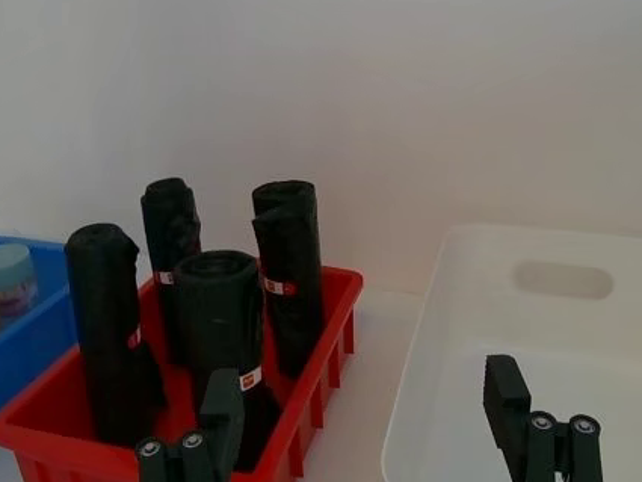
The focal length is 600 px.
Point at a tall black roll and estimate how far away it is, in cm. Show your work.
Pixel: (219, 289)
Edge pixels: (190, 367), (260, 355)
Span in pixels = √((260 − 190)² + (367 − 355)²) = 71 px
Physical span ≈ 4.1 cm
Distance from the camera = focal length × physical span / span in pixels = 600 × 4.1 / 71 = 34.6 cm
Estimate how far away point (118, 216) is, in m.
0.689
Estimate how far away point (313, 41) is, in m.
0.547
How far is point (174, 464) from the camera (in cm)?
13.8
